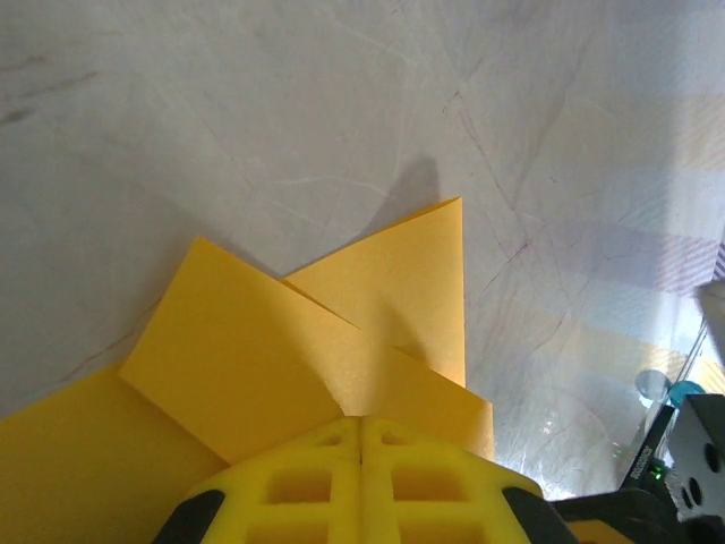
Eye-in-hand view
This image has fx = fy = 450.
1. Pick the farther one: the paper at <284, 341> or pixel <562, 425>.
pixel <562, 425>
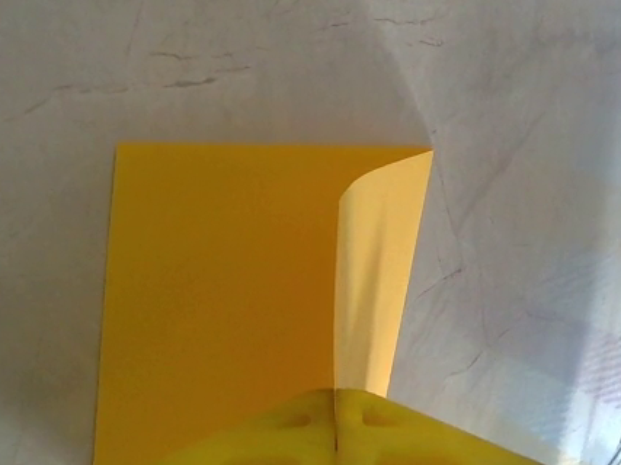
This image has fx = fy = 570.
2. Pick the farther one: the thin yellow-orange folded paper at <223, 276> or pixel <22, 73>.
the thin yellow-orange folded paper at <223, 276>
